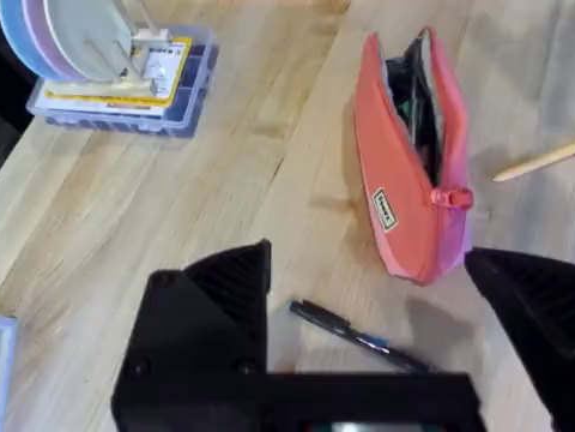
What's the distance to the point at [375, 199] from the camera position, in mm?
about 404 millimetres
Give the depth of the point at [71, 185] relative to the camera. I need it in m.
about 0.483 metres
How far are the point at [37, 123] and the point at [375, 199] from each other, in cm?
about 41.5 centimetres
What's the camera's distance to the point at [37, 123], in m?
about 0.522 metres
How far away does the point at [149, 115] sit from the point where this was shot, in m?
about 0.463 metres
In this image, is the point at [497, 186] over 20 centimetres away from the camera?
yes
